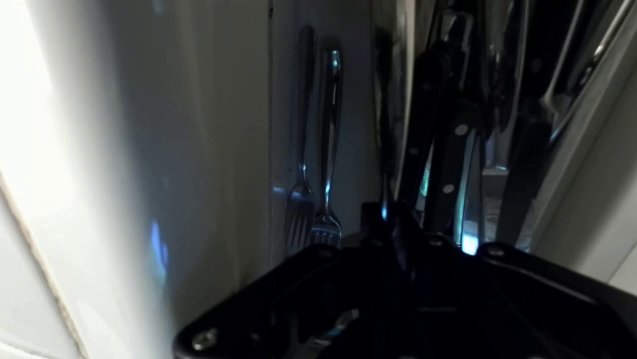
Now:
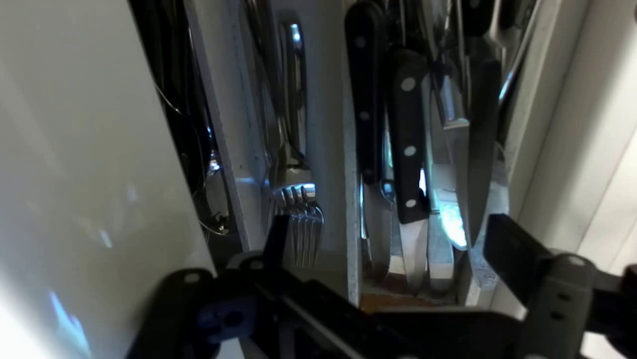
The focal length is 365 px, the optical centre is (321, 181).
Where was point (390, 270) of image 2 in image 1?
hidden
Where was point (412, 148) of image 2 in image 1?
[451, 187]
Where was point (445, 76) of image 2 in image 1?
[494, 127]
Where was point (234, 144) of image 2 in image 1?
[274, 156]
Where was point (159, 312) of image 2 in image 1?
on the gripper
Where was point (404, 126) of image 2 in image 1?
[448, 165]
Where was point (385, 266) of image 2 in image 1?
hidden
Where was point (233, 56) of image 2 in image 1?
[289, 74]
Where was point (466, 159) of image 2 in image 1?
[500, 203]
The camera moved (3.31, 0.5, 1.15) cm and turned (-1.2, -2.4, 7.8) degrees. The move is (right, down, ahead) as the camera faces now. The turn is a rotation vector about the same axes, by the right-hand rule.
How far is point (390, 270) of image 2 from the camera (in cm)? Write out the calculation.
Match in image 1: hidden, so can't triangulate
Depth ≈ 27.1 cm
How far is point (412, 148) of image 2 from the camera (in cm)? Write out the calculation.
Match in image 1: (451, 187)
Lens distortion: small
Corrected for the turn = (451, 187) rotated by (1.2, 2.4, -7.8) degrees = (468, 160)
Parallax in x = 468 − 412 = 56 px
Pixels from centre = 468 − 321 = 147 px
Depth = (focal length × move right − pixels from centre × move ahead) ÷ parallax = (365 × 3.31 − 147 × 1.15) ÷ 56 = (1208.15 − 169.05) ÷ 56 = 1039.1 ÷ 56 = 18.6 cm
